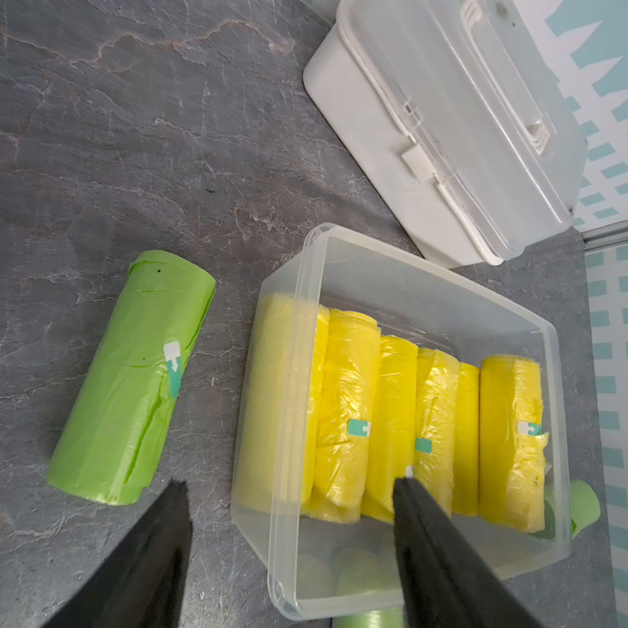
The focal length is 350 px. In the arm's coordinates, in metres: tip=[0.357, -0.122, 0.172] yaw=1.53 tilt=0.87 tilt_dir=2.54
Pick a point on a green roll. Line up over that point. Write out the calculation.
Green roll: at (106, 456)
Spot straight below the gripper: (154, 441)
Gap right in the picture ~ -0.033 m
Gap up in the picture ~ 0.000 m
Picture right, in the arm's axes = (cos(yaw), sin(yaw)) = (cos(1.53), sin(1.53)) = (0.041, 0.999)
Picture up, in the arm's axes = (-sin(yaw), cos(yaw)) = (-0.999, 0.041)
Move = gap right * picture right + gap up * picture up = -0.033 * (0.041, 0.999) + 0.000 * (-0.999, 0.041) = (-0.001, -0.033) m
New position = tip + move = (0.357, -0.122) + (-0.001, -0.033) = (0.356, -0.155) m
Distance to move = sqrt((-0.001)**2 + (-0.033)**2) = 0.033 m
Lined up before moving (within 0.02 m)? 0.033 >= 0.02, so no
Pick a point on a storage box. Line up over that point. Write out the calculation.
Storage box: at (350, 258)
Spot straight below the gripper: (154, 441)
Gap right in the picture ~ 0.102 m
Gap up in the picture ~ 0.111 m
Picture right, in the arm's axes = (cos(yaw), sin(yaw)) = (cos(1.53), sin(1.53)) = (0.041, 0.999)
Picture up, in the arm's axes = (-sin(yaw), cos(yaw)) = (-0.999, 0.041)
Move = gap right * picture right + gap up * picture up = 0.102 * (0.041, 0.999) + 0.111 * (-0.999, 0.041) = (-0.107, 0.106) m
New position = tip + move = (0.357, -0.122) + (-0.107, 0.106) = (0.250, -0.016) m
Distance to move = sqrt((-0.107)**2 + 0.106**2) = 0.151 m
Lined up before moving (within 0.02 m)? 0.151 >= 0.02, so no
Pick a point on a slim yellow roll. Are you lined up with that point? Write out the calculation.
Slim yellow roll: at (392, 433)
Spot straight below the gripper: (154, 441)
Gap right in the picture ~ 0.165 m
Gap up in the picture ~ 0.000 m
Picture right, in the arm's axes = (cos(yaw), sin(yaw)) = (cos(1.53), sin(1.53)) = (0.041, 0.999)
Picture up, in the arm's axes = (-sin(yaw), cos(yaw)) = (-0.999, 0.041)
Move = gap right * picture right + gap up * picture up = 0.165 * (0.041, 0.999) + 0.000 * (-0.999, 0.041) = (0.007, 0.165) m
New position = tip + move = (0.357, -0.122) + (0.007, 0.165) = (0.364, 0.043) m
Distance to move = sqrt(0.007**2 + 0.165**2) = 0.165 m
Lined up (within 0.02 m)? 0.165 >= 0.02, so no
